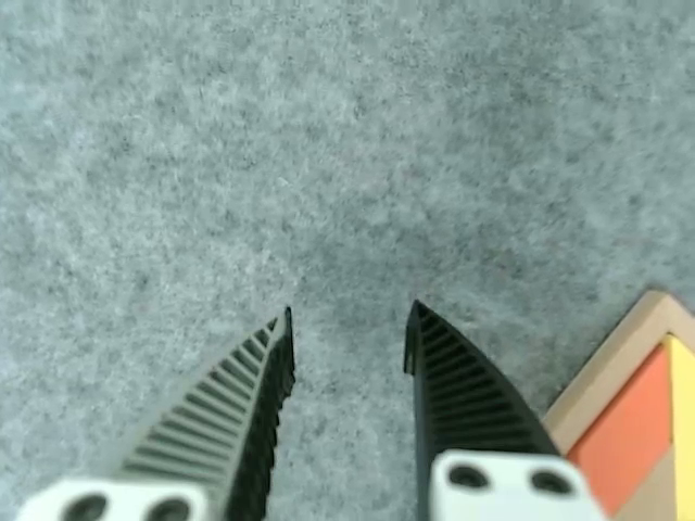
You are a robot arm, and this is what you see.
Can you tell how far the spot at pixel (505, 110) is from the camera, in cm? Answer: 17.2 cm
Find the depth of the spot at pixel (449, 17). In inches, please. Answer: 6.6 in
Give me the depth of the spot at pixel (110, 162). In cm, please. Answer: 15.2 cm
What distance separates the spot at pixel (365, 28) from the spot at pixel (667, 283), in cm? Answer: 14.2 cm
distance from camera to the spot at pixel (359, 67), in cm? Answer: 16.4 cm
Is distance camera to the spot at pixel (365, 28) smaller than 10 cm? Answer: no
